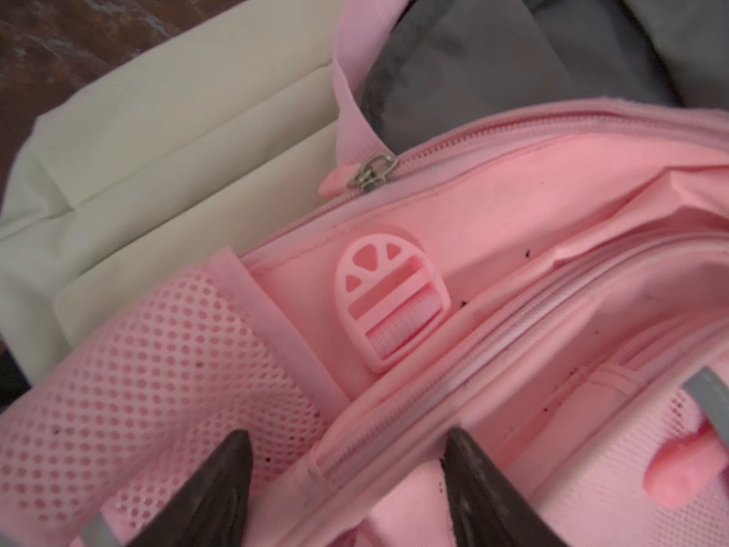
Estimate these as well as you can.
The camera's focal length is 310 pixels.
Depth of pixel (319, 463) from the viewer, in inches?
3 in
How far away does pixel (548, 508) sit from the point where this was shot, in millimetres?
91 mm
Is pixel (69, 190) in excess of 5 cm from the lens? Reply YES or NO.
YES
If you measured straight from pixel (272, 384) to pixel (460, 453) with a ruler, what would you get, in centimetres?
6 cm
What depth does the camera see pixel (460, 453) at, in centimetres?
8 cm
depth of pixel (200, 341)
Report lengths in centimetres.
8 cm
